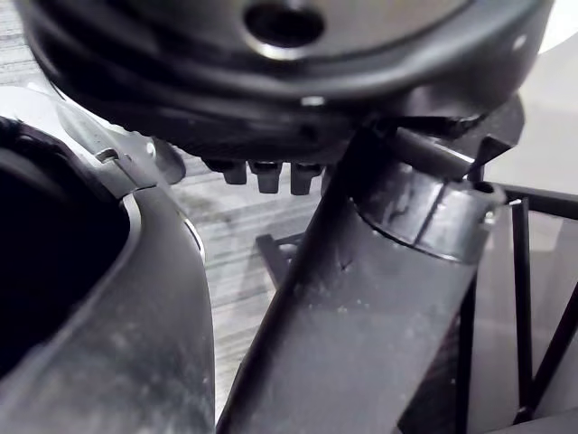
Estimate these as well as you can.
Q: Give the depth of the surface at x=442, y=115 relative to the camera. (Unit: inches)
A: It's about 2.0 in away.
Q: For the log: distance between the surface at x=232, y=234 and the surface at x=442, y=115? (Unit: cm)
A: Approximately 62.6 cm.
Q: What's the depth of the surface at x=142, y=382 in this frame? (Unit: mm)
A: The camera is 95 mm from the surface at x=142, y=382.
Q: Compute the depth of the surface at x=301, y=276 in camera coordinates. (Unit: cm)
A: Estimated at 5.9 cm.
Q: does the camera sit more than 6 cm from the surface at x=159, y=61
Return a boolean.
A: false
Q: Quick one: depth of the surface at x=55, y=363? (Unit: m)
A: 0.082 m from the camera.
